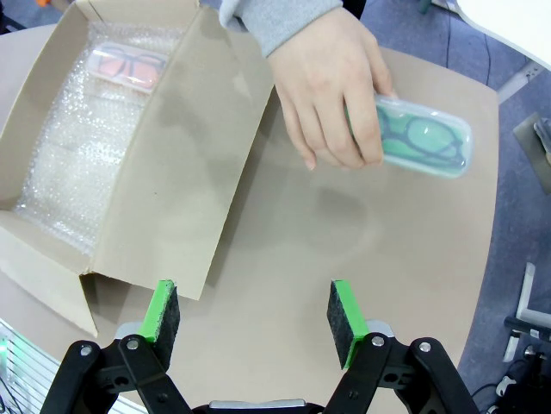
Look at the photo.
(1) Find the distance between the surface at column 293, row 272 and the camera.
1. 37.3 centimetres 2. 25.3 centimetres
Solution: 1.
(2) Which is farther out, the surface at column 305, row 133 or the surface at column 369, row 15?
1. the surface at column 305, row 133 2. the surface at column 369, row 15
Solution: 2.
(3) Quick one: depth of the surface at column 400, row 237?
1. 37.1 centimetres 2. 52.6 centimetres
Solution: 1.
